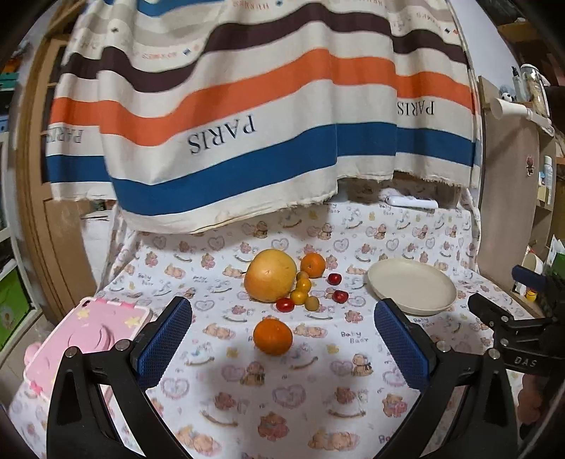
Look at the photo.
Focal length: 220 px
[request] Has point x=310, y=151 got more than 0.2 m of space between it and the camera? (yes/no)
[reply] Yes.
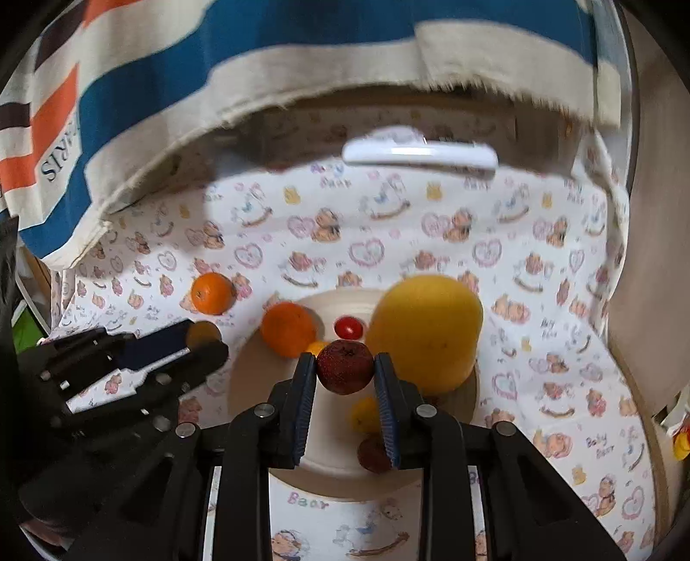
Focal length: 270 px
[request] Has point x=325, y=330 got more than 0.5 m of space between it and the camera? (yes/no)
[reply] No.
